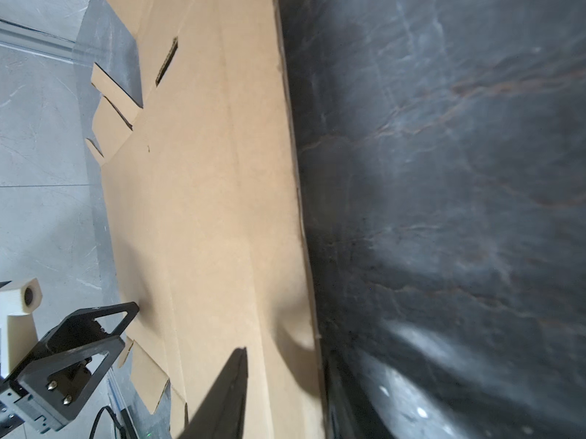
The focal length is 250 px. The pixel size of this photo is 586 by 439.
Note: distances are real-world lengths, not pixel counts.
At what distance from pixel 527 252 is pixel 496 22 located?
5.5 cm

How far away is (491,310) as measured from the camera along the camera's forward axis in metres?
0.071

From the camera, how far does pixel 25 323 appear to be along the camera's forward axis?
0.262 metres

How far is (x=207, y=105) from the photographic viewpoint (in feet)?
0.409

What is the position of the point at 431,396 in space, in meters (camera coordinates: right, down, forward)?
(0.047, 0.057, 0.085)

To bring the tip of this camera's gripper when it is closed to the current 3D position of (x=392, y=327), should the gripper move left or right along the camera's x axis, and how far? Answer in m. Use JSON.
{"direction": "right", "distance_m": 0.040}

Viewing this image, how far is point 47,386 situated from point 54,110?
1.936 feet

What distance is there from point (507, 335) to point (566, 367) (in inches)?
0.45

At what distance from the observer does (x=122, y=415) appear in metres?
0.533

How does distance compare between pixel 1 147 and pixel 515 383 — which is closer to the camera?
pixel 515 383

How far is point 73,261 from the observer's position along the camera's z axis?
0.614m

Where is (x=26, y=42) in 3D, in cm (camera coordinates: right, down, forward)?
(-55.0, -34.5, 49.4)

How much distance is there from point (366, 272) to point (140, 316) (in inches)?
13.85

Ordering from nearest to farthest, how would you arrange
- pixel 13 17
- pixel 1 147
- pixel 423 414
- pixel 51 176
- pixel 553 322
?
pixel 553 322, pixel 423 414, pixel 13 17, pixel 1 147, pixel 51 176

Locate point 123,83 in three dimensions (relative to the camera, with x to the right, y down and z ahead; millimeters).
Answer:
(-183, -138, 261)

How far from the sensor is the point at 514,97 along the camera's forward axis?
0.208ft

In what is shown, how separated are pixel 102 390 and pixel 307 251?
36.22 inches

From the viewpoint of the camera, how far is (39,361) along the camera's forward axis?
239 millimetres

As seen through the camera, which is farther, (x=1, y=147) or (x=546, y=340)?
(x=1, y=147)

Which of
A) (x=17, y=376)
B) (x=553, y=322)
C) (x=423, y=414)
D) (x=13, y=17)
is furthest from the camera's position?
(x=13, y=17)

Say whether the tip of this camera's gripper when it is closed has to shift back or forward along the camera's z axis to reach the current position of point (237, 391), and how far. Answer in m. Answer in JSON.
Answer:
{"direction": "back", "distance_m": 0.018}

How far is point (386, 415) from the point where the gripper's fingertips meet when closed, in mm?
46

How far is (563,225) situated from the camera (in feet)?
0.197

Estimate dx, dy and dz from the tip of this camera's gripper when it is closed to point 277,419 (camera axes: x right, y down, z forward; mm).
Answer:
(-5, 48, 36)

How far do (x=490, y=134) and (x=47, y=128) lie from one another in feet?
2.628

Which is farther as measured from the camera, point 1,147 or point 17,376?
point 1,147

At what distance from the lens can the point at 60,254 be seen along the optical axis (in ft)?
1.944
